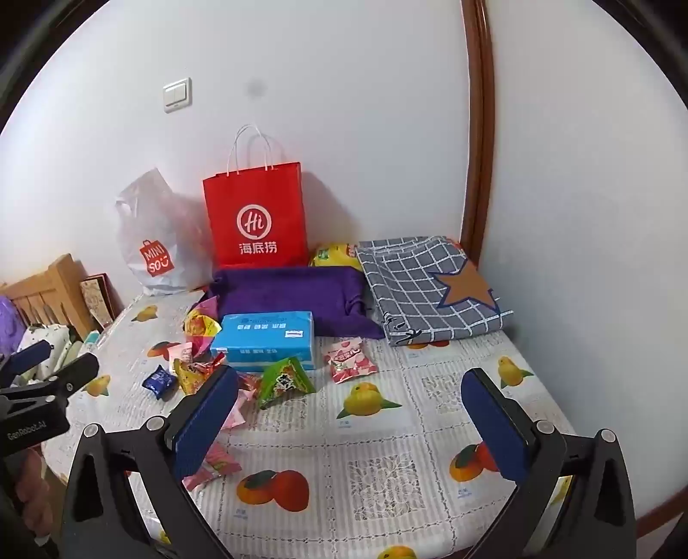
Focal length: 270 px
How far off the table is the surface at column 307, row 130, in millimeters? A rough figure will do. 354 mm
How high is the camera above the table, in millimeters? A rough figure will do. 300 mm
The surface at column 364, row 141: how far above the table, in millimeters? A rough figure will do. 321 mm
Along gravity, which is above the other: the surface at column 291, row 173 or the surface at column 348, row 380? The surface at column 291, row 173
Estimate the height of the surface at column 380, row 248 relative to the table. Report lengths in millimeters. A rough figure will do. 56 mm
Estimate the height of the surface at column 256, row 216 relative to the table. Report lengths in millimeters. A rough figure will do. 163 mm
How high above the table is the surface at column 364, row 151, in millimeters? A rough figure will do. 293 mm
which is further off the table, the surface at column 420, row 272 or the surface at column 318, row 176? The surface at column 318, row 176
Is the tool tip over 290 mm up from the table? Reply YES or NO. NO
